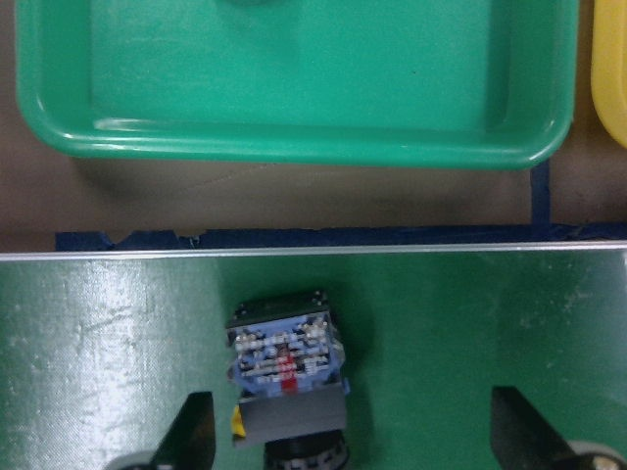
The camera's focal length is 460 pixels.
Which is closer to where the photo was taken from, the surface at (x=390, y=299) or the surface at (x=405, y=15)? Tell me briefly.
The surface at (x=390, y=299) is closer.
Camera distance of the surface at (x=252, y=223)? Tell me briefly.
Roughly 23.1 cm from the viewpoint.
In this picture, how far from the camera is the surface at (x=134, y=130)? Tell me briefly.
Somewhere near 22.1 cm.
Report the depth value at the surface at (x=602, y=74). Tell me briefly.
About 20.3 cm from the camera.
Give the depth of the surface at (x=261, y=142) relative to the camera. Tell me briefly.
It's roughly 20.5 cm from the lens.
